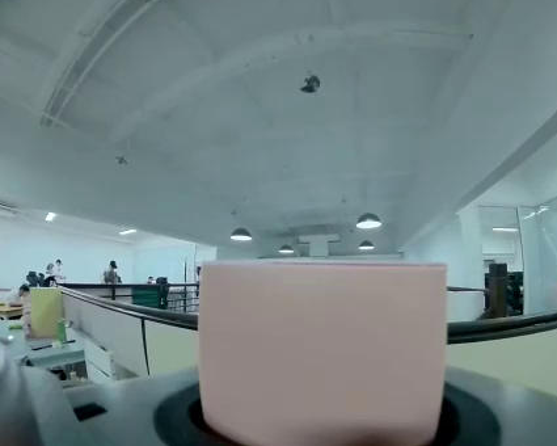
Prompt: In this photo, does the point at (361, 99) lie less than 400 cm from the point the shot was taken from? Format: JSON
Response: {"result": true}

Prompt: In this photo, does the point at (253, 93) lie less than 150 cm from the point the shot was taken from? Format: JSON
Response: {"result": false}

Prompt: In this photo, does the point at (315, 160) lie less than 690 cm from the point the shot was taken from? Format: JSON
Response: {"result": true}

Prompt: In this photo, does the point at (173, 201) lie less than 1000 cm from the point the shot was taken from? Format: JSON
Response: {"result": true}

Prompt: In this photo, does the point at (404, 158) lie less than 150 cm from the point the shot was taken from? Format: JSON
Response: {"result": false}

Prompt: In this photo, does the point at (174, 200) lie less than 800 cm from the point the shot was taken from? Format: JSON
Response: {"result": true}

